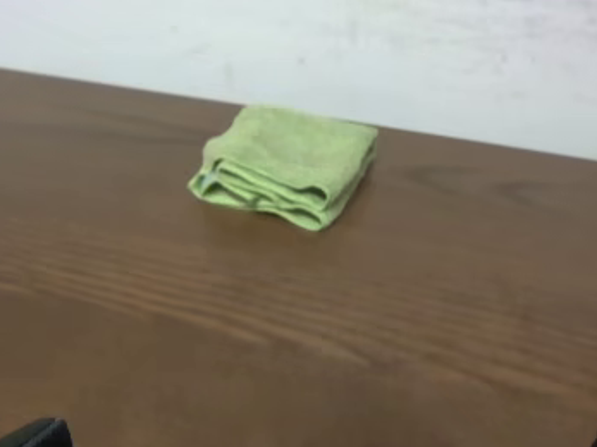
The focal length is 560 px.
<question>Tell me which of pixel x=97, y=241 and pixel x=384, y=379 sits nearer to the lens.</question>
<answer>Pixel x=384, y=379 sits closer.</answer>
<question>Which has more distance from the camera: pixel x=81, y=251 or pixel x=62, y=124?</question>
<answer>Pixel x=62, y=124 is further.</answer>
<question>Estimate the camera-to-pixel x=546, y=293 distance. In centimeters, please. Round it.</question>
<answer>I'd estimate 39 cm.</answer>
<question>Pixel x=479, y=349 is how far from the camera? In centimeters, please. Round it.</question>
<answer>It's 34 cm away.</answer>
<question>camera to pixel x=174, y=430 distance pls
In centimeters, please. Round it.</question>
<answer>The camera is 28 cm from pixel x=174, y=430.</answer>
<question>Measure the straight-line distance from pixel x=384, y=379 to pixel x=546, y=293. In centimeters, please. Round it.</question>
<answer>It comes to 15 cm.</answer>
